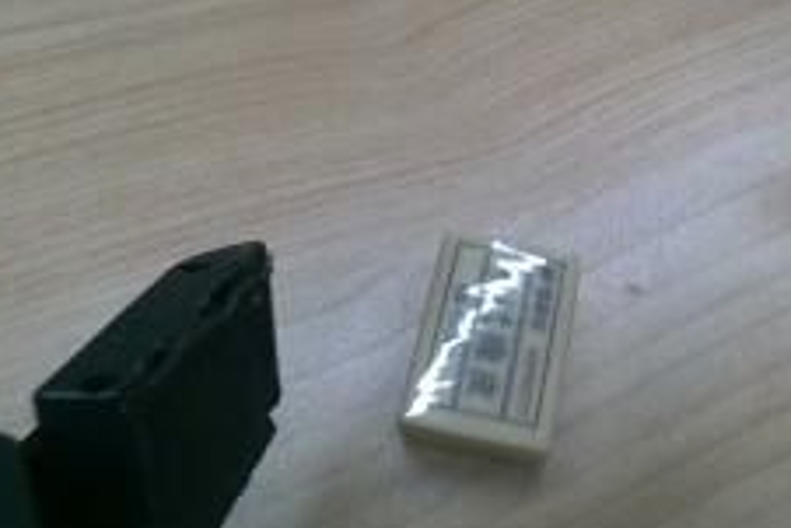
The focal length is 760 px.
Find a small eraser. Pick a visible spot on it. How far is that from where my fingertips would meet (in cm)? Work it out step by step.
Where the fingertips would meet: at (541, 295), depth ≈ 11.4 cm
Small eraser: at (505, 288), depth ≈ 11.7 cm
Forward = object depth − fingertip depth = 11.7 − 11.4 = 0.3 cm
Right of the fingertips ≈ -0.5 cm
Down from the fingertips ≈ -0.1 cm
Distance = √(forward² + right² + down²) = √(0.3² + (-0.5)² + (-0.1)²) = 0.6 cm
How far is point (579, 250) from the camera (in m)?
0.135
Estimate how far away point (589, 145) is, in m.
0.145
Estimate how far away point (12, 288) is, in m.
0.129
